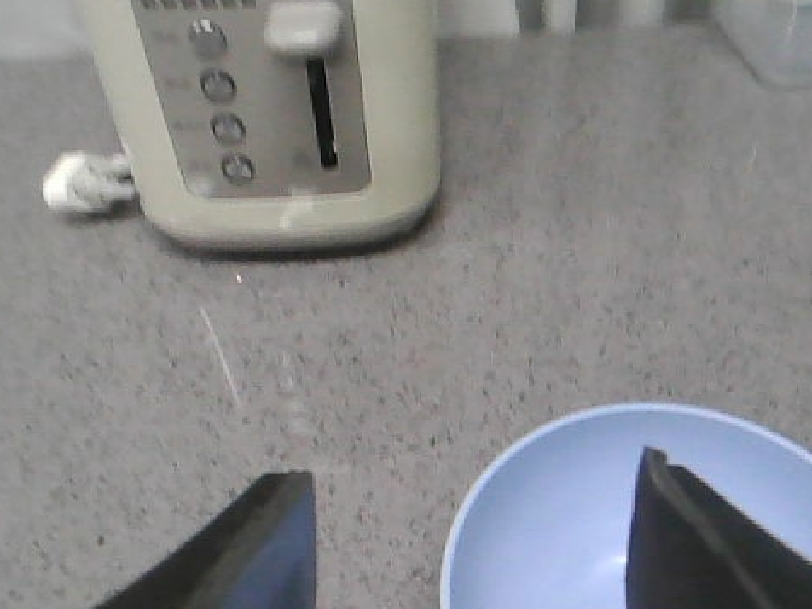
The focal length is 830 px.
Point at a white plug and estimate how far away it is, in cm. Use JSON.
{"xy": [84, 185], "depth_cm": 42.9}
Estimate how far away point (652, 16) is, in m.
0.615
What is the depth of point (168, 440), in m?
0.342
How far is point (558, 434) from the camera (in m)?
0.275
